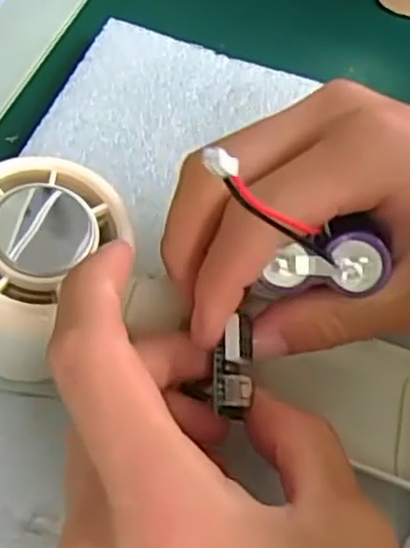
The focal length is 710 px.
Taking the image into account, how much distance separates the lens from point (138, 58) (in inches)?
12.27

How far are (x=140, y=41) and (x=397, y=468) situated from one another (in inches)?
8.07

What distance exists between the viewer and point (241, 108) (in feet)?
1.008

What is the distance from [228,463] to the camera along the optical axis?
21.1 centimetres

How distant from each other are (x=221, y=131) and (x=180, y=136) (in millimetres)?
18

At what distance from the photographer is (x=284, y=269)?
0.657 feet

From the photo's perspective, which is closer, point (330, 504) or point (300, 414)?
point (330, 504)

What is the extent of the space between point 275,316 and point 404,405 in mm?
68

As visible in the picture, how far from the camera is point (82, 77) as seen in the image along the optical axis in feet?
0.995

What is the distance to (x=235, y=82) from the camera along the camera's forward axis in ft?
1.026

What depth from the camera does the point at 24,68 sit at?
0.313 metres

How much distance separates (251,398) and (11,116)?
0.172m

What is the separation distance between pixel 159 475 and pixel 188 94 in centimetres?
20.1

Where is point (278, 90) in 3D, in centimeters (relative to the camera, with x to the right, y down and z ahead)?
(3.2, -8.1, 31.1)

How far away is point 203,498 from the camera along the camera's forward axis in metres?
0.147

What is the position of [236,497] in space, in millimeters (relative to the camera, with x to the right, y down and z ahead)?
(6, 45, 152)

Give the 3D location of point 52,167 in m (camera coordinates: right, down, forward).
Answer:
(-0.047, -0.033, 0.212)

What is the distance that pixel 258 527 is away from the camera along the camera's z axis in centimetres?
15.1

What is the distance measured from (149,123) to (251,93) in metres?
0.049
